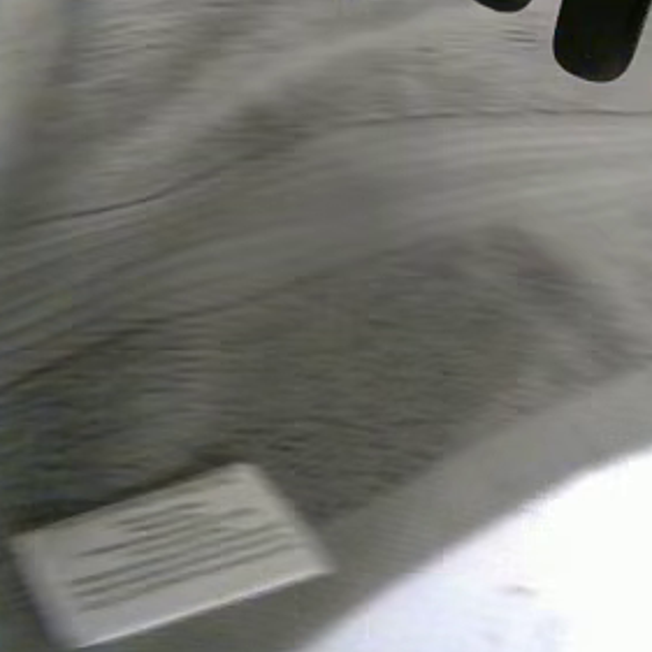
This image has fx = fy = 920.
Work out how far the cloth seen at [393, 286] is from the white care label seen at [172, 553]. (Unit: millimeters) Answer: 91 mm
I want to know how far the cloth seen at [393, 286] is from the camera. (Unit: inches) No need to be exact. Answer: 9 in
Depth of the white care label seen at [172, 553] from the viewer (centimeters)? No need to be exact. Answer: 17 cm
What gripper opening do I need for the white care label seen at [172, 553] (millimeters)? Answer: 24 mm
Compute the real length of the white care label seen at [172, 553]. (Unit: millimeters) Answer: 53 mm
